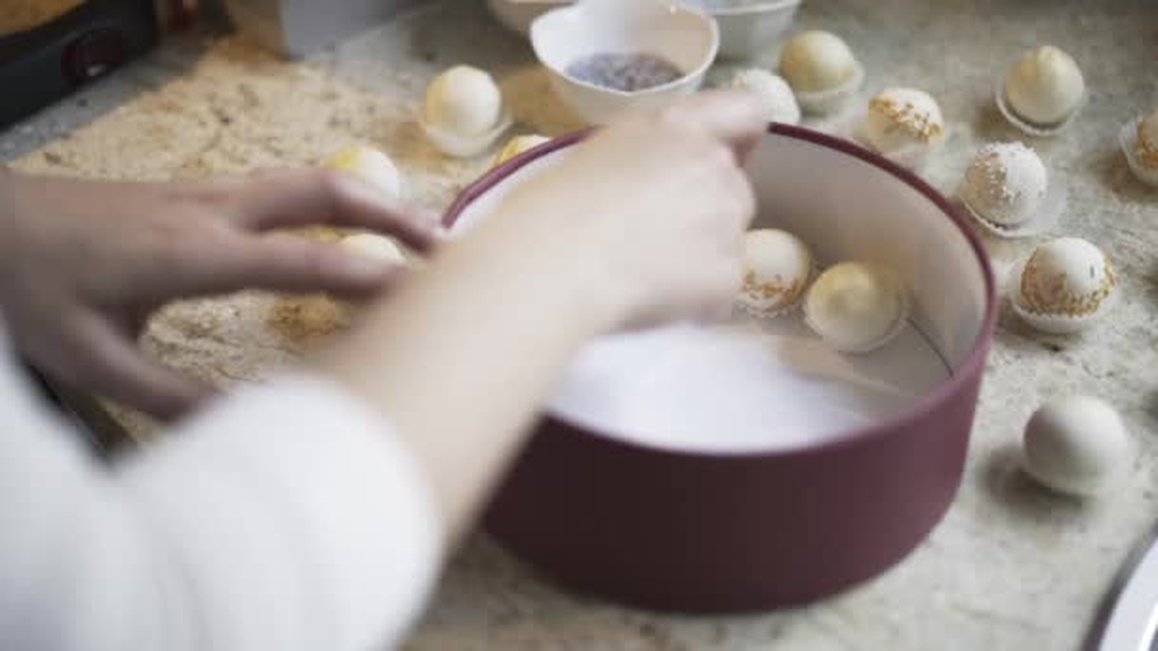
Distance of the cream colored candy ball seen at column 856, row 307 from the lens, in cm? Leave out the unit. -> 64.6
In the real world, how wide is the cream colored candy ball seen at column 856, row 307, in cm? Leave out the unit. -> 3.4
